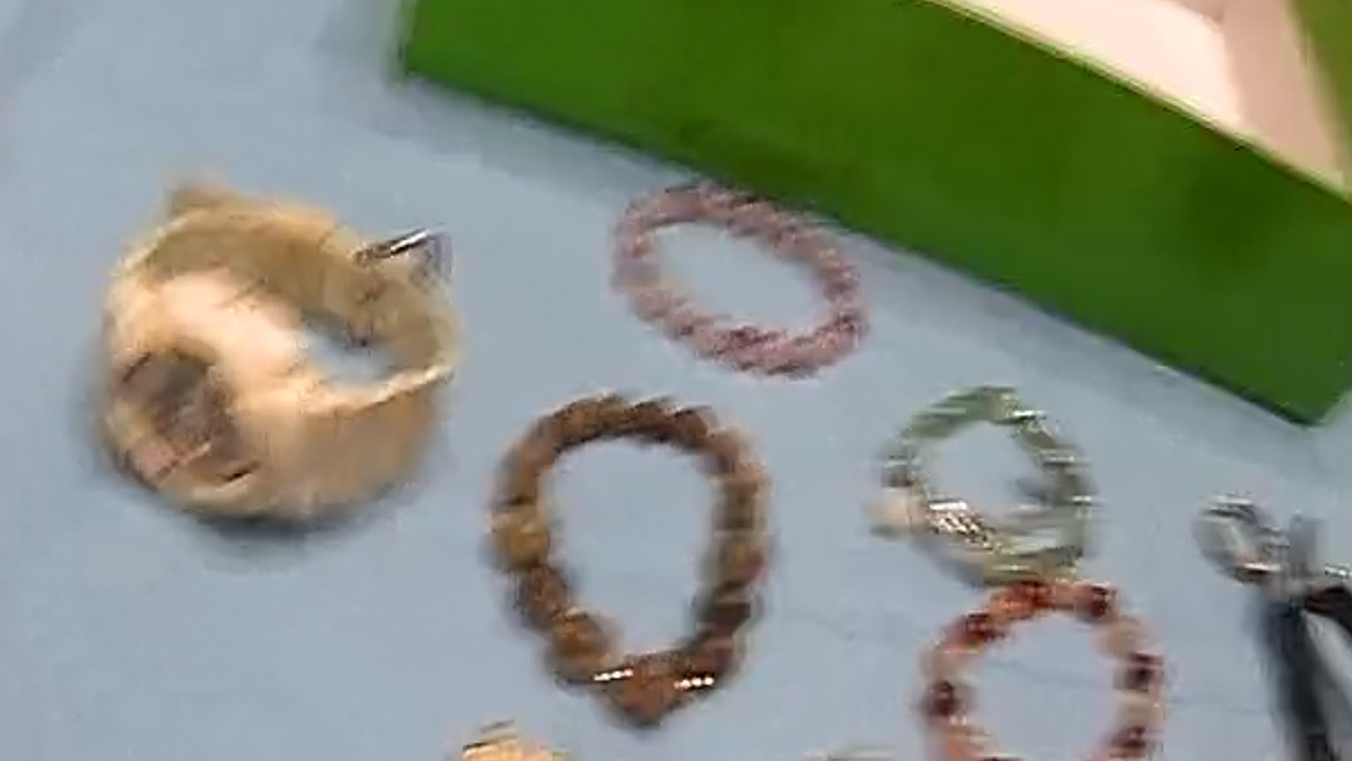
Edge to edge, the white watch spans 2.4 inches.
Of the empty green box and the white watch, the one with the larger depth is the empty green box.
